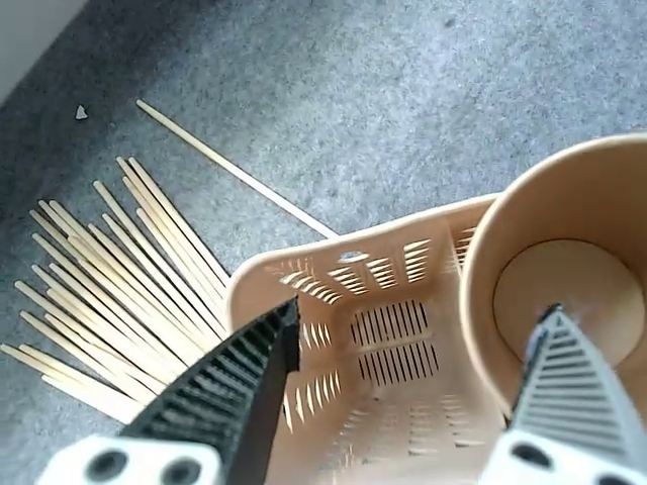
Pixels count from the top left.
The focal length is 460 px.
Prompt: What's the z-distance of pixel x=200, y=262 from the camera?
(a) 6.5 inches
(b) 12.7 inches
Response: (b) 12.7 inches

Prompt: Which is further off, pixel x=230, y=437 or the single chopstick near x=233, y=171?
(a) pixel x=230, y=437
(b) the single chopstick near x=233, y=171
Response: (b) the single chopstick near x=233, y=171

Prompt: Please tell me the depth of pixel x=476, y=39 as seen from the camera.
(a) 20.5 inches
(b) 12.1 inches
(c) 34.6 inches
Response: (b) 12.1 inches

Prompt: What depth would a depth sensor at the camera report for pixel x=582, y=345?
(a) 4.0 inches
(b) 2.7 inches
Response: (a) 4.0 inches

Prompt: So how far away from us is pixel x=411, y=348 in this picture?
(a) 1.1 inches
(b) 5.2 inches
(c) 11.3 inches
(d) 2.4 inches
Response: (c) 11.3 inches

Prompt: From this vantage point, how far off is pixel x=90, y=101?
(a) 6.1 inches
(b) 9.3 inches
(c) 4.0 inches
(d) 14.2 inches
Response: (d) 14.2 inches

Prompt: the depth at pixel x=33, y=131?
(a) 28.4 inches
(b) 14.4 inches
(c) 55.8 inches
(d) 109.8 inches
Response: (b) 14.4 inches

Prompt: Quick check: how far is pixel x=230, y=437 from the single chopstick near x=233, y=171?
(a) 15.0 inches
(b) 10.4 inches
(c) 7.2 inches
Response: (b) 10.4 inches

